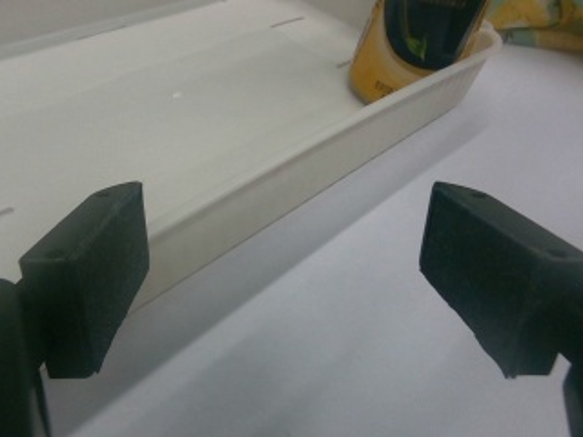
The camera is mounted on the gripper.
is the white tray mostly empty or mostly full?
mostly empty
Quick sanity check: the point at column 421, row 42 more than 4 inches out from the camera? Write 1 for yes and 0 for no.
1
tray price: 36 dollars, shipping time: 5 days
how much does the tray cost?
the tray costs 36 dollars.
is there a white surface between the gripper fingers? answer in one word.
yes
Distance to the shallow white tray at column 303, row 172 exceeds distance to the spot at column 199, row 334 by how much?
1.1 inches
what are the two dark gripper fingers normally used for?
grabbing and holding things
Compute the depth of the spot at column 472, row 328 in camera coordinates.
3.6 inches
